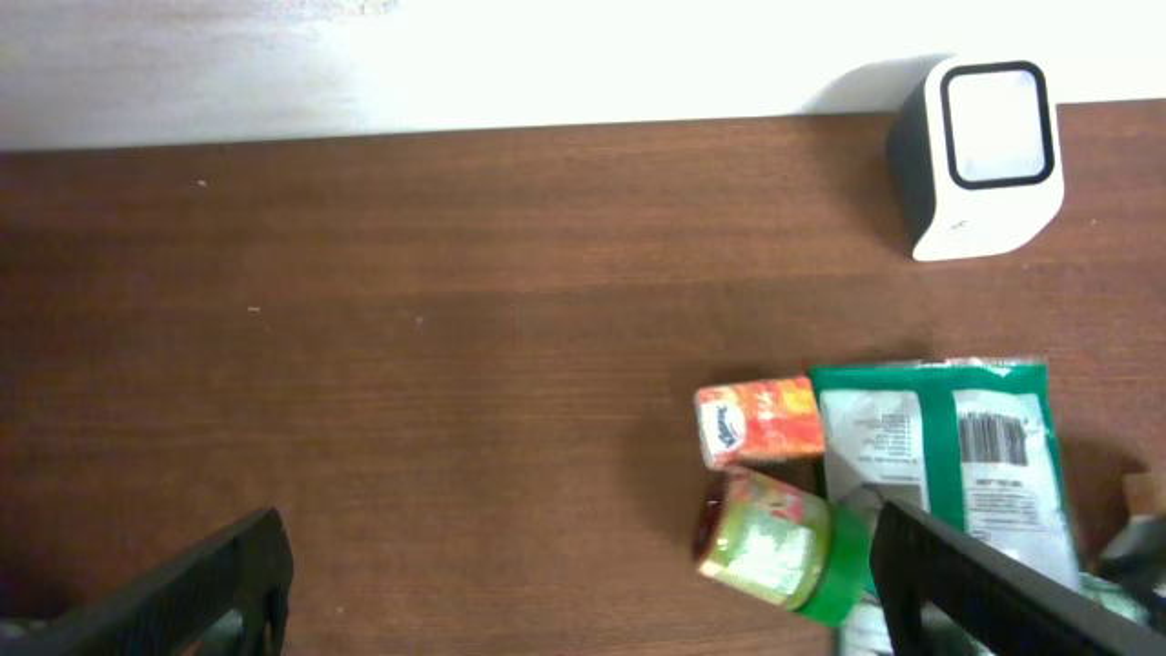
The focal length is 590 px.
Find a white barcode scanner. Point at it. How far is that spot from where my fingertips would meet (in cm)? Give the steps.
Where the fingertips would meet: at (578, 538), depth ≈ 9.5 cm
White barcode scanner: at (973, 144), depth ≈ 39.8 cm
Forward = object depth − fingertip depth = 39.8 − 9.5 = 30.3 cm
Right of the fingertips ≈ 26.5 cm
Down from the fingertips ≈ -15.9 cm
Total distance = √(forward² + right² + down²) = √(30.3² + 26.5² + (-15.9)²) = 43.3 cm
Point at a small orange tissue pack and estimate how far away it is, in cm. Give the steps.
Pixel: (758, 420)
Edge pixels: (700, 429), (816, 414)
Apparent size = √((816 − 700)² + (429 − 414)²) = 117 px
Actual size ≈ 6.8 cm
Depth = focal length × actual size ÷ apparent size = 590 × 6.8 ÷ 117 = 34.3 cm
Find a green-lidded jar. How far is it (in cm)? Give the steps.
Pixel: (784, 543)
Edge pixels: (763, 597), (805, 493)
Apparent size = √((805 − 763)² + (597 − 493)²) = 112 px
Actual size ≈ 6.2 cm
Depth = focal length × actual size ÷ apparent size = 590 × 6.2 ÷ 112 = 32.7 cm
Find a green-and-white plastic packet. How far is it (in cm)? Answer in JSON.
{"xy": [940, 436], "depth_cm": 36.2}
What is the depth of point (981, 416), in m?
0.36
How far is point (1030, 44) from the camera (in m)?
0.44
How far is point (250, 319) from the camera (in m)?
0.44
